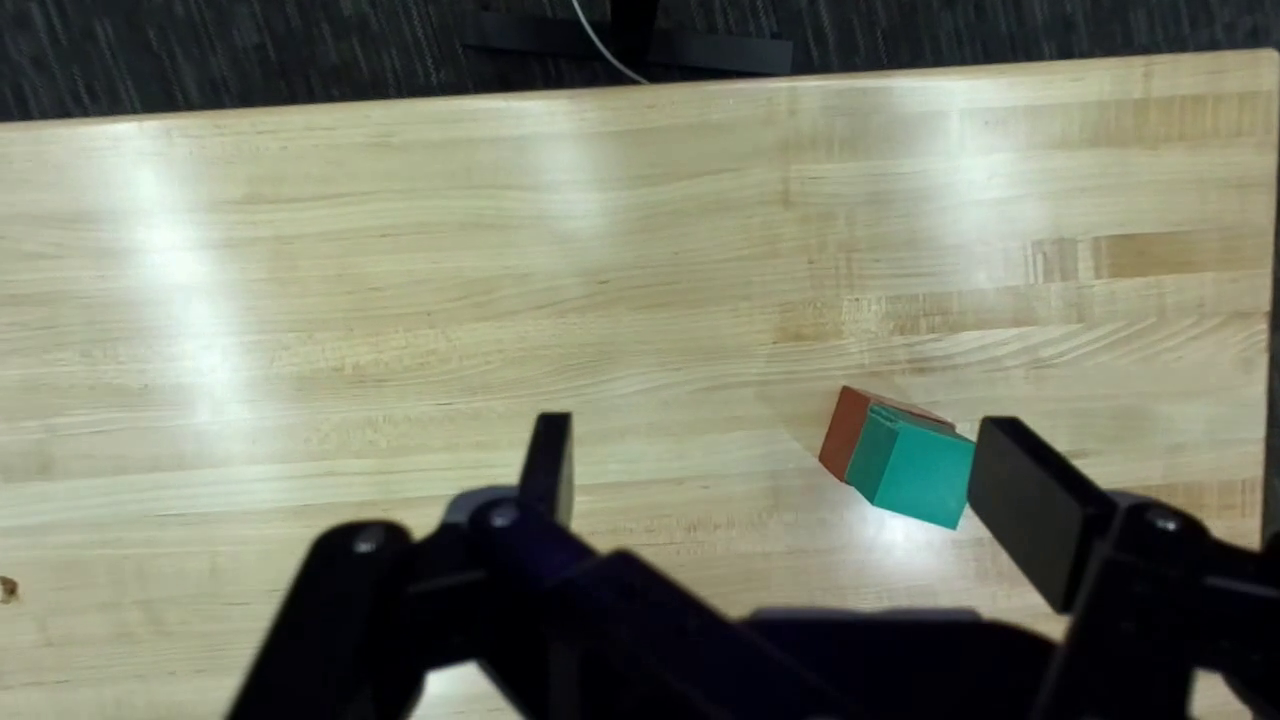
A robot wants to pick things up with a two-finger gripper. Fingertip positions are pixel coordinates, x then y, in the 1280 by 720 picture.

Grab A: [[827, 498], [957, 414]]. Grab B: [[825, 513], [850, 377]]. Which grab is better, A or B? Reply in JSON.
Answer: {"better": "A", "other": "slips"}

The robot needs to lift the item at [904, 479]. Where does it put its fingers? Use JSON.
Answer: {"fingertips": [[862, 515], [937, 406]]}

